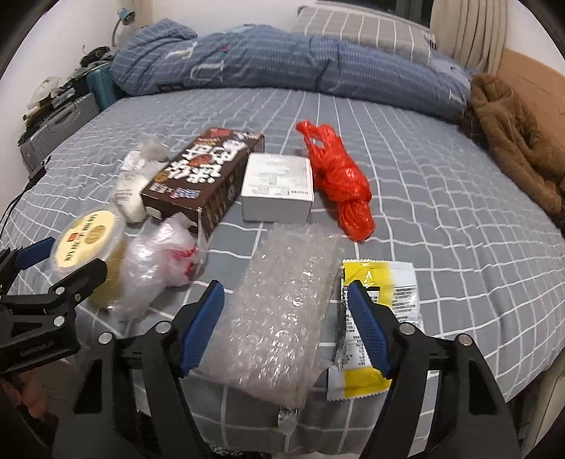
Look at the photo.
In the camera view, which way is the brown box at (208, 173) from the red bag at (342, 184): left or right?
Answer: left
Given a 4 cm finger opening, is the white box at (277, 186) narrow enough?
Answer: no
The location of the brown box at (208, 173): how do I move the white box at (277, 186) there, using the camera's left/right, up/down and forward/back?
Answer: left 7.2 cm, up 1.6 cm and back 0.2 cm
